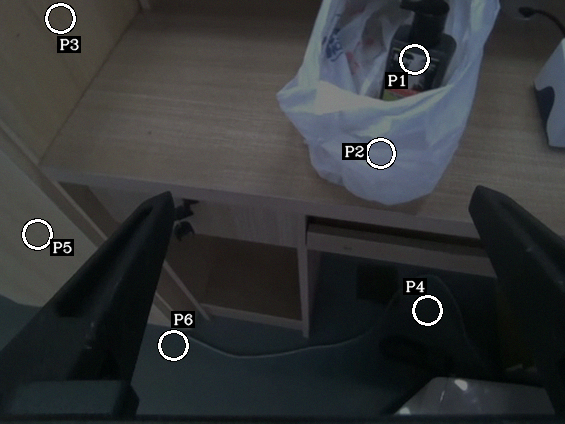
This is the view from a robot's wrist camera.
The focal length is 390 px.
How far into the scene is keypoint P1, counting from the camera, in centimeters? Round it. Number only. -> 37
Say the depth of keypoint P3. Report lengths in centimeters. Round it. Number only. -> 43
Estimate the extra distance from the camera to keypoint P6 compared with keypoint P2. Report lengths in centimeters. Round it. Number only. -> 63
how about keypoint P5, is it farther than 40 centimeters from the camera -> yep
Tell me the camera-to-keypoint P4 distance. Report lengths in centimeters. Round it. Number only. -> 97
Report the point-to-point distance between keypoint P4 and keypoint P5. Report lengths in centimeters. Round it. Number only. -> 86
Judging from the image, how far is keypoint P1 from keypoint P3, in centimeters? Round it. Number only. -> 39
